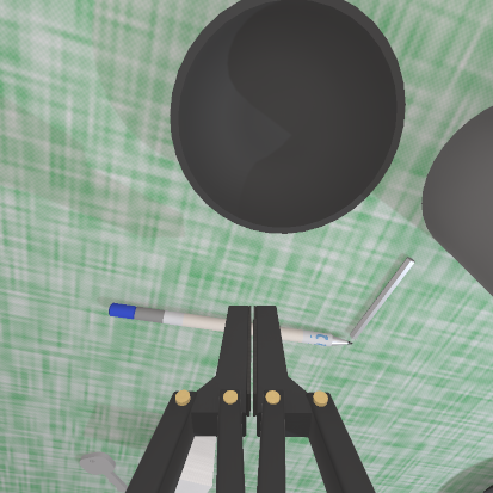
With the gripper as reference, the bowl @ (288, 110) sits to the right.
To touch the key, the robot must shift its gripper 4.9 inches left, 7.7 inches down and 1.4 inches forward.
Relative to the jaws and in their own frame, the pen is 0.9 inches left, 1.4 inches down and 1.3 inches forward.
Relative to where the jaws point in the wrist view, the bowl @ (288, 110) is 3.3 inches up.
